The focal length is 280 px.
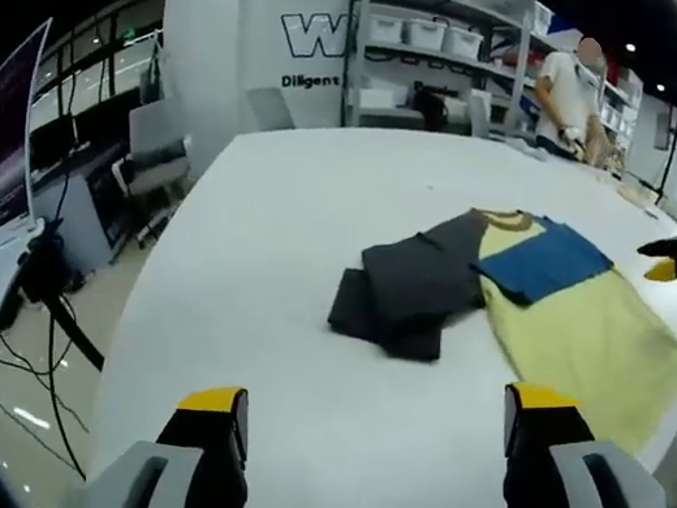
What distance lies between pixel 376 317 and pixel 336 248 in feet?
0.407

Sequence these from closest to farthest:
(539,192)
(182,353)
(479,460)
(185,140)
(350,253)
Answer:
(479,460) < (182,353) < (350,253) < (539,192) < (185,140)

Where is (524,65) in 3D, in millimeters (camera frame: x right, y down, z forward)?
(1570, -1736, 1619)

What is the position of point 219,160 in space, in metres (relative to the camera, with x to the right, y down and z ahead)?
(-0.324, -0.249, 0.665)

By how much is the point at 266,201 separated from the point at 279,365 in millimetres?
310

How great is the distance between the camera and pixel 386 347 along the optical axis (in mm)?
226

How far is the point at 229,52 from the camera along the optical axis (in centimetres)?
168.6

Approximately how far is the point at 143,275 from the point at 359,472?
336 millimetres

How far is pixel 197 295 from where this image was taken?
0.277m

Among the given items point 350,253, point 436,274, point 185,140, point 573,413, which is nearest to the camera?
point 573,413

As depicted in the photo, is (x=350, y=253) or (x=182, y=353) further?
(x=350, y=253)

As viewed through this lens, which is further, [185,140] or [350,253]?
[185,140]

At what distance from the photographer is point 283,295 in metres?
0.279

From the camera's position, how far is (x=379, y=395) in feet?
0.625

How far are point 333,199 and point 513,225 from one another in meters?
0.308

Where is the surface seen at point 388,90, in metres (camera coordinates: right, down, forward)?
(0.348, -1.268, 1.847)

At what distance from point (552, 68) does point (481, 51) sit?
65.22 inches

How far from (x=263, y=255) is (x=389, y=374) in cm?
20.7

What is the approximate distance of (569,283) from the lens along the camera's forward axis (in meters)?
0.281

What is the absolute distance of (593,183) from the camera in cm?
79.4

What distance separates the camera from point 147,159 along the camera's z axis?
1538mm

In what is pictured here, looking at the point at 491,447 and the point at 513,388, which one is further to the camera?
the point at 491,447

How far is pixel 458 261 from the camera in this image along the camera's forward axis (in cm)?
31.9
